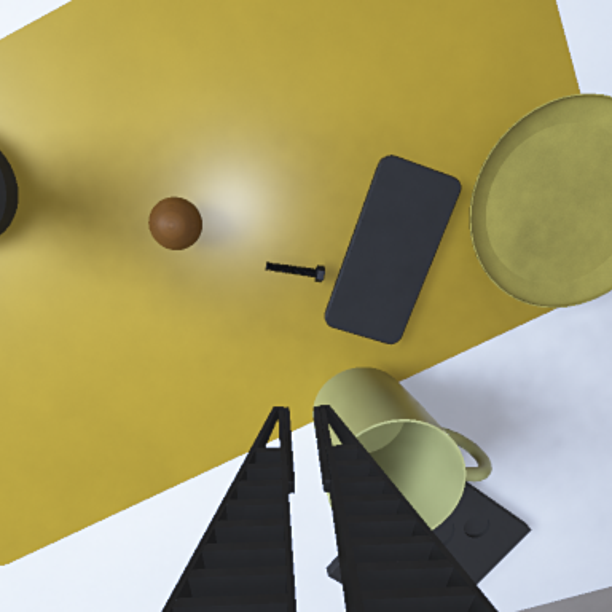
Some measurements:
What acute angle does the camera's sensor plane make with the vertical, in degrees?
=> 74
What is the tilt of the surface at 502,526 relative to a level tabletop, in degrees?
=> 0
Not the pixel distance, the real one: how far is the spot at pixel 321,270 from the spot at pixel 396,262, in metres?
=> 0.06
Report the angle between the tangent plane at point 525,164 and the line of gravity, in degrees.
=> 90
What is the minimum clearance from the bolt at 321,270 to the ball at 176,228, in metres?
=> 0.06
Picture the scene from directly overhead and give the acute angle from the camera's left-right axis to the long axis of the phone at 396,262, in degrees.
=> 71
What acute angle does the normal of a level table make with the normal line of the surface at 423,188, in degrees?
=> 0
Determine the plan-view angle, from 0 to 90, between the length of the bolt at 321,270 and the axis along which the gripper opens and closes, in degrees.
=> 10
